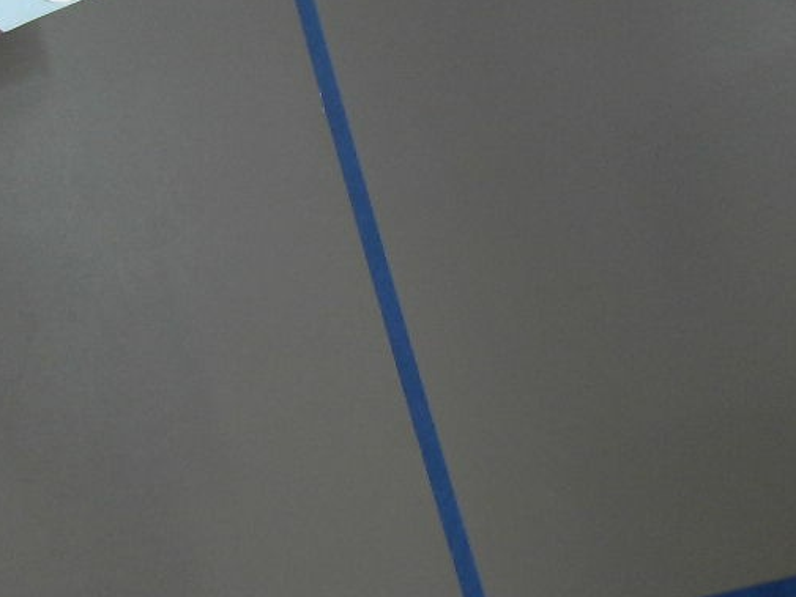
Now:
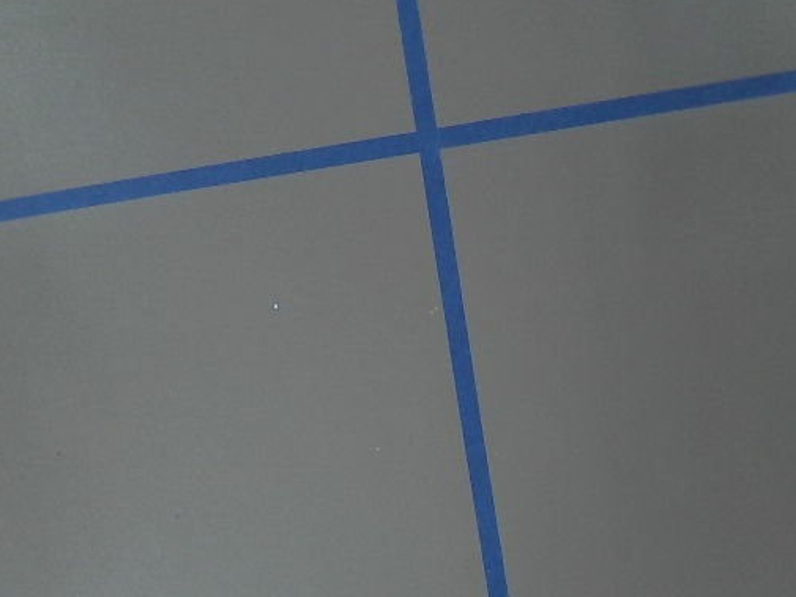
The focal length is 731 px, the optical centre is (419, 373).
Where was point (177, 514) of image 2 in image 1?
out of view
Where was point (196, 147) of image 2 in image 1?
out of view
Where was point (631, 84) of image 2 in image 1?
[696, 584]
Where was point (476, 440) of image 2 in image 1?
out of view
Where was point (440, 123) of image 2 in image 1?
out of view
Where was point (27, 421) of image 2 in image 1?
out of view
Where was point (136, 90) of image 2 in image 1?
out of view
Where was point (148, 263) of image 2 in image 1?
out of view
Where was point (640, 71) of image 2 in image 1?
[704, 570]
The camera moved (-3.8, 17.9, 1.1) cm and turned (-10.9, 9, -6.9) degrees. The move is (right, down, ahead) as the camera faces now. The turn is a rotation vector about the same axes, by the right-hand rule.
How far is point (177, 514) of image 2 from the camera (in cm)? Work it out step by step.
In image 1: out of view, so can't triangulate
Depth ≈ 37.5 cm
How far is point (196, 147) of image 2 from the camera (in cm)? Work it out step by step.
In image 1: out of view, so can't triangulate
Depth ≈ 35.6 cm
